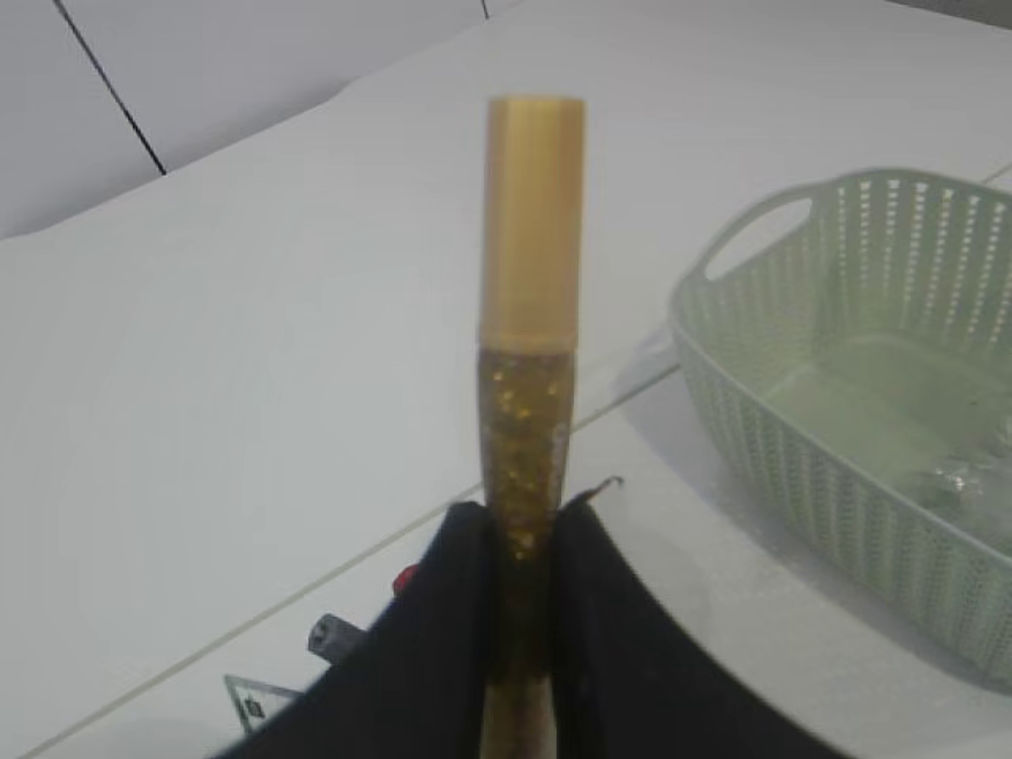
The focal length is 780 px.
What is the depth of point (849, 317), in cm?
39.9
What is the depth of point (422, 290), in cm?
54.0
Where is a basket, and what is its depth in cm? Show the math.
Pixel: (845, 356)
Edge pixels: (707, 426), (982, 426)
Span in pixels = 982 - 707 = 275 px
Actual span ≈ 12.9 cm
Depth = focal length · actual span / span in pixels = 780 · 12.9 / 275 = 36.6 cm
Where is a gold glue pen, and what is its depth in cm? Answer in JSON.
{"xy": [535, 133], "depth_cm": 9.4}
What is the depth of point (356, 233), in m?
0.618
